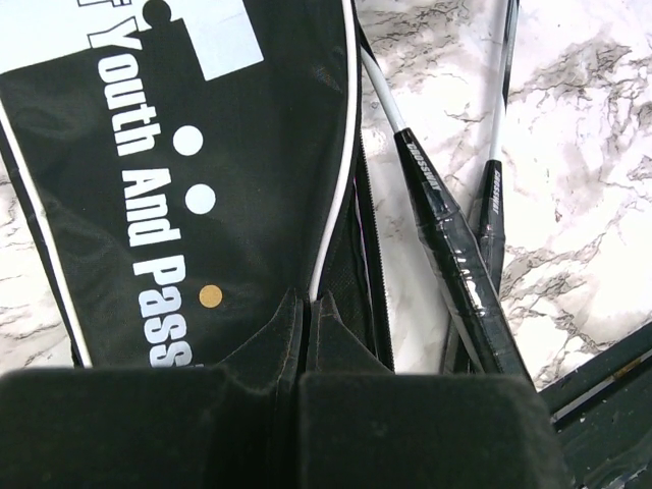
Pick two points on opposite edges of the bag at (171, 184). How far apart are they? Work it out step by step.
Actual size ≈ 15.6 cm
Endpoints: (13, 184), (368, 184)
Size in the image = 368 - 13 = 355 px
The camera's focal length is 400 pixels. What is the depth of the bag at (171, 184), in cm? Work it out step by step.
Distance = focal length × actual size / size in the image = 400 × 15.6 / 355 = 17.6 cm
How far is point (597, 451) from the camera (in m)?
0.291
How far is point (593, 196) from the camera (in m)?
0.291
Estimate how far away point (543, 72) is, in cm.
27.7
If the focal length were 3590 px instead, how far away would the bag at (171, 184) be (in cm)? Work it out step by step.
Distance = focal length × actual size / size in the image = 3590 × 15.6 / 355 = 157.8 cm
